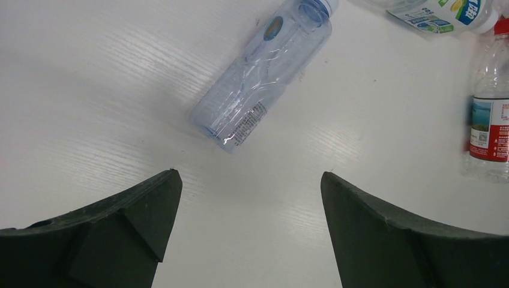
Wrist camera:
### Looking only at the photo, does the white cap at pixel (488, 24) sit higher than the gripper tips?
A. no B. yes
B

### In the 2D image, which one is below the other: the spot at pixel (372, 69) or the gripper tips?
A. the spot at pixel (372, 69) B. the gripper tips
B

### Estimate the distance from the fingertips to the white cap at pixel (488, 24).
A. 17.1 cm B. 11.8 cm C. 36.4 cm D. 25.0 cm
C

